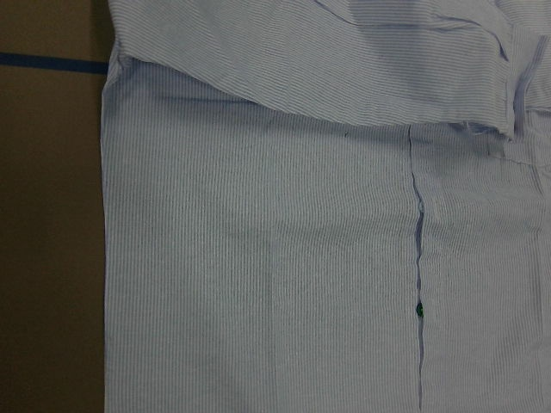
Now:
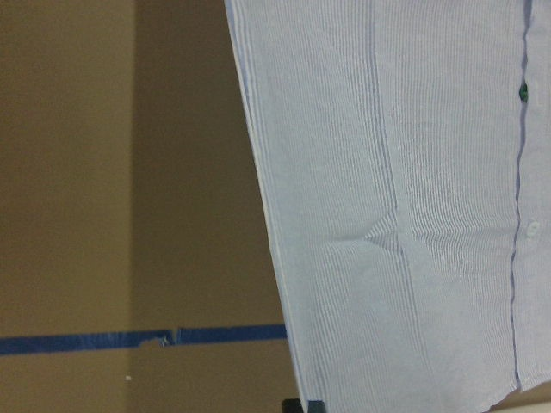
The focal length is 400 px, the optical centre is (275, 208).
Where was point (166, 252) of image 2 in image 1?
out of view
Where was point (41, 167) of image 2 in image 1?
out of view
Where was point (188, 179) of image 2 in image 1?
out of view
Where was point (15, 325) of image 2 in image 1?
out of view
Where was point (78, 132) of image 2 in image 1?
out of view
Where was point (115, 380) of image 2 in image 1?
out of view
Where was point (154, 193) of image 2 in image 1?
out of view
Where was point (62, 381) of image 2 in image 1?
out of view
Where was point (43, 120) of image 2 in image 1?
out of view
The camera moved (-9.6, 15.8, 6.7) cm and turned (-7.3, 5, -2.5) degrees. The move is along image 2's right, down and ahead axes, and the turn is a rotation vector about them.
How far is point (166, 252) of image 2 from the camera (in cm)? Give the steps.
In image 1: out of view, so can't triangulate
Estimated depth ≈ 23.7 cm
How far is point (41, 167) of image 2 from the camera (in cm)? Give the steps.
In image 1: out of view, so can't triangulate
Estimated depth ≈ 21.5 cm
